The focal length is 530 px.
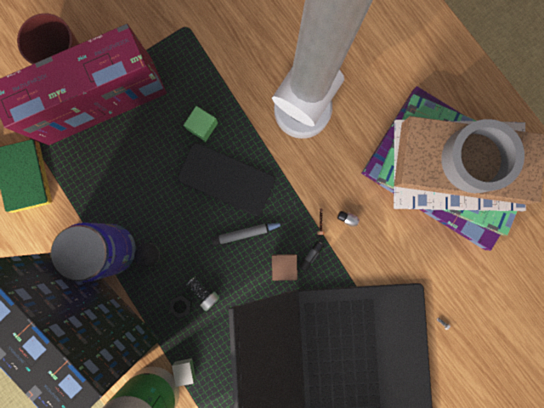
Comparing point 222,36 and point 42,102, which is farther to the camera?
point 222,36

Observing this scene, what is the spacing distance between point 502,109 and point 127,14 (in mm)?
644

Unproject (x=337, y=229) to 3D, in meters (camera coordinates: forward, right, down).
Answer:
(0.876, 0.108, 0.041)

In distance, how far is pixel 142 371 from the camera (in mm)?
836

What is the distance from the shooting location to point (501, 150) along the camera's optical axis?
0.774 meters

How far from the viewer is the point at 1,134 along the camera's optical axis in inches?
34.72

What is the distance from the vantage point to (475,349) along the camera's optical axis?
867 millimetres

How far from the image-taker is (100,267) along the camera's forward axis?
0.721 m

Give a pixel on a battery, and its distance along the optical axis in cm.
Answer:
(311, 256), 85.9 cm

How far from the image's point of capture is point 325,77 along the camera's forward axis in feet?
1.962

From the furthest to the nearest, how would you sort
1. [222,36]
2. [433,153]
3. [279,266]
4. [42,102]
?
[222,36] > [279,266] > [433,153] > [42,102]

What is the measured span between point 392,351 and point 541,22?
1319 millimetres

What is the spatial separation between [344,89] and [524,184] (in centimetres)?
31.6

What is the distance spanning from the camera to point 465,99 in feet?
2.912

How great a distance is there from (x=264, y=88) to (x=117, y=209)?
12.35 inches

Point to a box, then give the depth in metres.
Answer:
(79, 87), 0.734 metres

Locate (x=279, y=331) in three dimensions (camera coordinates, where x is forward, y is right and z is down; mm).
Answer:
(794, 11, 190)

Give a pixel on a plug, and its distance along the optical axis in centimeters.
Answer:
(348, 218), 85.6 centimeters

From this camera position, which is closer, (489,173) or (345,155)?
(489,173)

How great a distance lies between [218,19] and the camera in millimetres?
893
